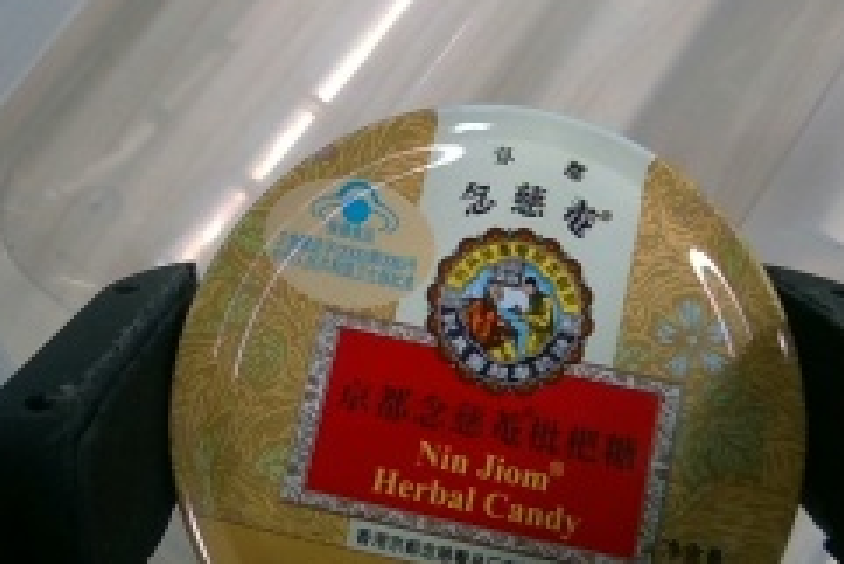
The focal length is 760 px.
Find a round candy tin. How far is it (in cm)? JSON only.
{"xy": [492, 404], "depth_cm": 7.6}
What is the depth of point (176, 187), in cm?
21.1
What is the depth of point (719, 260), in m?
0.077
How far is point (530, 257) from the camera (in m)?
0.077
